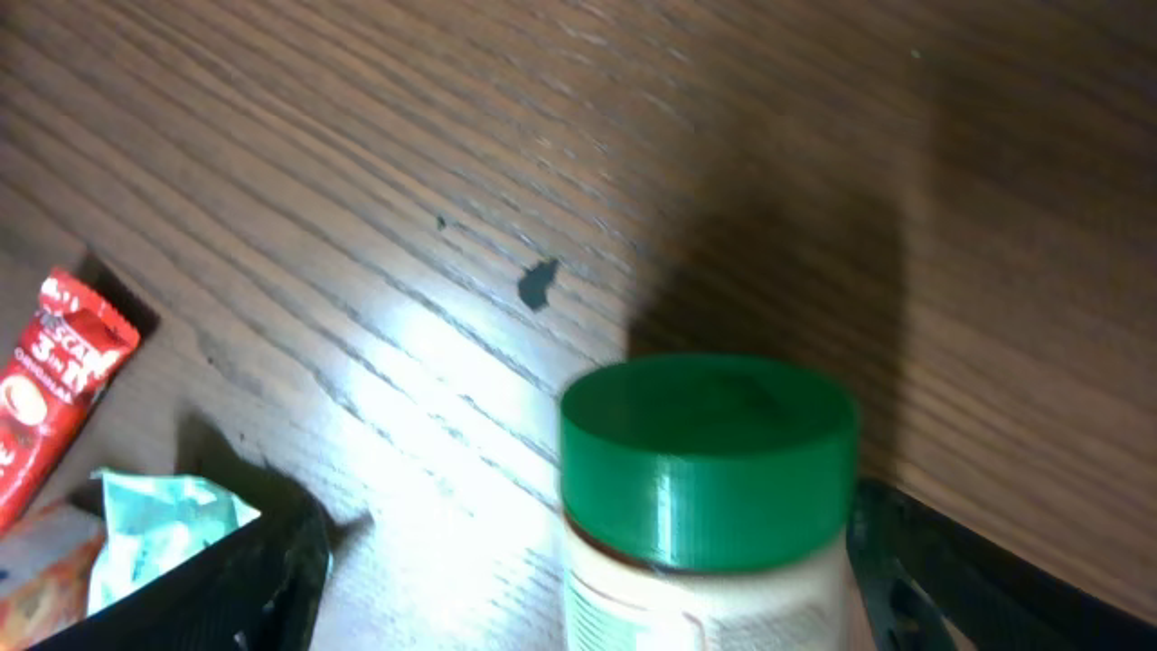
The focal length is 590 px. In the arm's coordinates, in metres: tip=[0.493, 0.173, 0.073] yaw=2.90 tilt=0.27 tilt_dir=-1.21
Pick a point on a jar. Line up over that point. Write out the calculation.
Jar: pixel (696, 480)
Going straight down, the gripper lands at: (586, 486)
Gap right in the picture ≈ 0.020 m
Gap up in the picture ≈ 0.006 m
Picture right, in the arm's axes = (cos(yaw), sin(yaw)) = (cos(2.90), sin(2.90)) = (-0.971, 0.239)
Picture up, in the arm's axes = (-sin(yaw), cos(yaw)) = (-0.239, -0.971)
Move = gap right × picture right + gap up × picture up = 0.020 × (-0.971, 0.239) + 0.006 × (-0.239, -0.971) = (-0.021, -0.001) m
Target = tip + move = (0.493, 0.173) + (-0.021, -0.001) = (0.472, 0.172) m
Length of the move = √((-0.021)² + (-0.001)²) = 0.021 m
Lined up to begin with (within 0.02 m)? 0.021 ≥ 0.02, so no
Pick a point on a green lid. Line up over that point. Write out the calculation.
Green lid: pixel (660, 494)
Going straight down, the gripper lands at: (586, 486)
Gap right in the picture ≈ 0.014 m
Gap up in the picture ≈ 0.002 m
Picture right, in the arm's axes = (cos(yaw), sin(yaw)) = (cos(2.90), sin(2.90)) = (-0.971, 0.239)
Picture up, in the arm's axes = (-sin(yaw), cos(yaw)) = (-0.239, -0.971)
Move = gap right × picture right + gap up × picture up = 0.014 × (-0.971, 0.239) + 0.002 × (-0.239, -0.971) = (-0.014, 0.001) m
Target = tip + move = (0.493, 0.173) + (-0.014, 0.001) = (0.479, 0.174) m
Length of the move = √((-0.014)² + 0.001²) = 0.014 m
Lined up to begin with (within 0.02 m)? 0.014 < 0.02, so yes
